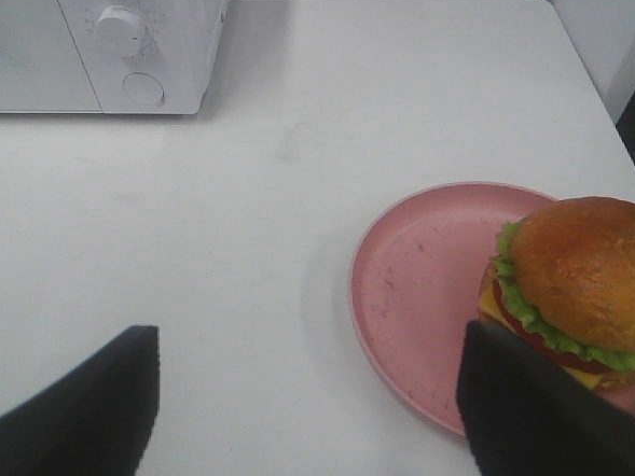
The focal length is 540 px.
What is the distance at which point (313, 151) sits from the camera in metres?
0.500

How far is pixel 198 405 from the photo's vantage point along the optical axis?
352 millimetres

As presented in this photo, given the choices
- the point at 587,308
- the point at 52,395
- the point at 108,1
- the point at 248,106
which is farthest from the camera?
the point at 248,106

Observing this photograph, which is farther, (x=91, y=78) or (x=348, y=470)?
(x=91, y=78)

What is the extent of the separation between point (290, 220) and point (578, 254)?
0.767ft

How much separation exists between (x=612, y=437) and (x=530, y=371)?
0.020 metres

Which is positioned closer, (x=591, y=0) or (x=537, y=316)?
(x=537, y=316)

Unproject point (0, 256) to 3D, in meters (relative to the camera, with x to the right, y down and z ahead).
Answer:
(-0.251, 0.015, 0.427)

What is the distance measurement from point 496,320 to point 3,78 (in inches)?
17.90

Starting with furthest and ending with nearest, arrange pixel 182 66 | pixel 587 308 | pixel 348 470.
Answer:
pixel 182 66, pixel 348 470, pixel 587 308

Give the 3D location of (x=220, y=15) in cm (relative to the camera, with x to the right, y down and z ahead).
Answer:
(-10.5, -24.1, 57.8)

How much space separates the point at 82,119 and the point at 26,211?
120 millimetres

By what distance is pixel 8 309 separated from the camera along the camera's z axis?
0.397 meters

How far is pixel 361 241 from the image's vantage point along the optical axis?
400mm

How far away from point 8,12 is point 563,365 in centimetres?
46.8

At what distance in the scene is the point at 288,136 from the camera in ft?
1.682

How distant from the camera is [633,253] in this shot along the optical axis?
266 mm

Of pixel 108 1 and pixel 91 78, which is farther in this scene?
pixel 91 78

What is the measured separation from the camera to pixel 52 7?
1.373 feet

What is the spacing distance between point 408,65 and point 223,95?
202mm

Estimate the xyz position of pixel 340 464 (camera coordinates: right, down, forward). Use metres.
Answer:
(0.013, 0.135, 0.328)

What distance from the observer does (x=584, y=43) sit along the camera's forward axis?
1.929 feet

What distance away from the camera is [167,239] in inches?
17.19
